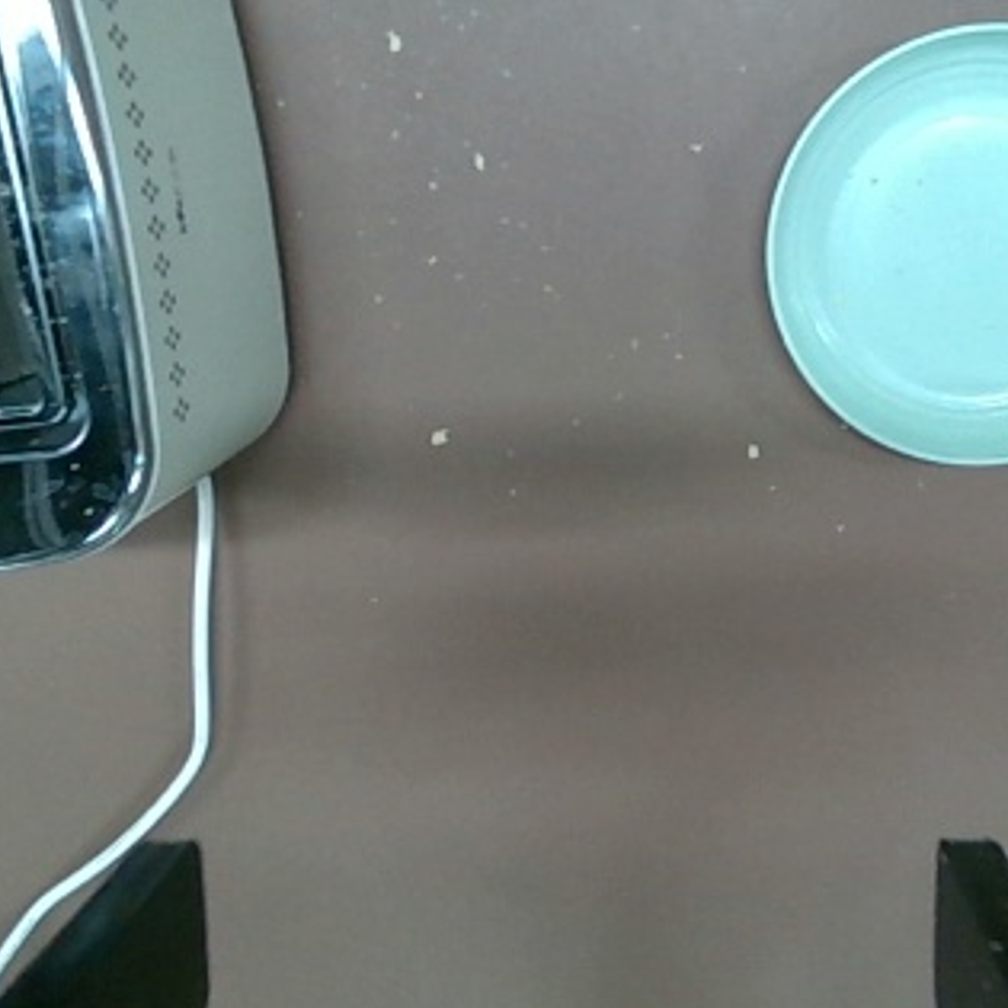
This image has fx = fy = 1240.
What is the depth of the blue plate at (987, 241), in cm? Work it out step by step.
Actual size ≈ 19.7 cm
Opposite edges: (988, 27), (988, 462)
Size in the image = 462 − 27 = 435 px
Distance from the camera = focal length × actual size / size in the image = 1240 × 19.7 / 435 = 56.2 cm
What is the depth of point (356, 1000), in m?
0.664
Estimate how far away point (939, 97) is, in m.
0.555
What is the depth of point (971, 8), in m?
0.554
